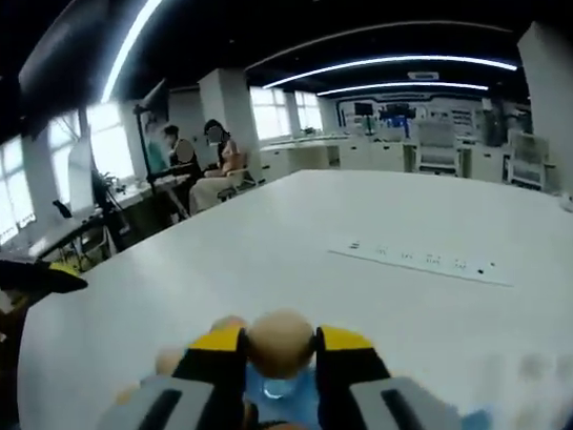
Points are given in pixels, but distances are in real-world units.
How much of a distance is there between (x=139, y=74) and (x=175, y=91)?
49.64 inches

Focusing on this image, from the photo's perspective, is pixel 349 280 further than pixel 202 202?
No

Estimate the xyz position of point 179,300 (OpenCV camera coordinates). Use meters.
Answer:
(-0.149, 0.118, 0.266)

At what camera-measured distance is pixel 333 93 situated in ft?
19.63

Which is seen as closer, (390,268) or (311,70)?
(390,268)

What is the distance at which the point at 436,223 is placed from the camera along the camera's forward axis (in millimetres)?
352

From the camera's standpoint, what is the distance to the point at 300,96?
578.6 cm

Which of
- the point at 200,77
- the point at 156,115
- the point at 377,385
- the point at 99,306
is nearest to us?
the point at 377,385

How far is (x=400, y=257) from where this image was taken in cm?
28.3

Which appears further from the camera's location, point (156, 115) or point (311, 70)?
point (311, 70)

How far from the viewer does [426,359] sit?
13.3 centimetres

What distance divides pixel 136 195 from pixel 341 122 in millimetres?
5965

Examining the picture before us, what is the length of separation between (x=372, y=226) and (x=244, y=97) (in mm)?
4426

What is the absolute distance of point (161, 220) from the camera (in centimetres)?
183.5

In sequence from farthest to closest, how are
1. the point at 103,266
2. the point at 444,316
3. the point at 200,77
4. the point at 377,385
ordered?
1. the point at 200,77
2. the point at 103,266
3. the point at 444,316
4. the point at 377,385

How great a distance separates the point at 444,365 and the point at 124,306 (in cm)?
41.2

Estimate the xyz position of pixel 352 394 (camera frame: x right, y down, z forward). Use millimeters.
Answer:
(20, 52, 46)

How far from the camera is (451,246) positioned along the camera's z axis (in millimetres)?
274

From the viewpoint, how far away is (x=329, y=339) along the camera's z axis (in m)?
0.09

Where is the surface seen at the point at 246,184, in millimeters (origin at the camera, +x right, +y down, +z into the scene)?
(-403, -311, 2206)

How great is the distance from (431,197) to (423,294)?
14.51 inches

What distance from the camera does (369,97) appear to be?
19.313 ft

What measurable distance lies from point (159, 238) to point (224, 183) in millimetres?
1634
